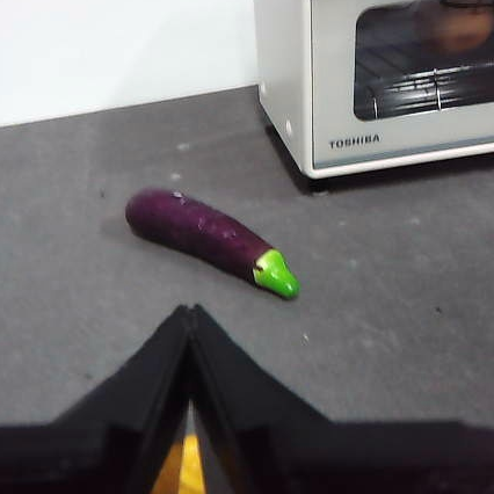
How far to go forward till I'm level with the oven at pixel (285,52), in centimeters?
Approx. 36.3 cm.
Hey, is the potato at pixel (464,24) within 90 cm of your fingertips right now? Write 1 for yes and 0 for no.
1
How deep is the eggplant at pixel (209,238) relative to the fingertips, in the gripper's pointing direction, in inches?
Looks like 9.6 in.
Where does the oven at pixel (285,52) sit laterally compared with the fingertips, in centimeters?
From here, 8.1 cm to the right.
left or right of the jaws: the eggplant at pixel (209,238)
right
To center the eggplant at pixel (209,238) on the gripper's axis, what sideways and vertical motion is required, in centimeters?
You'd move 1.4 cm to the right and 7.7 cm down.
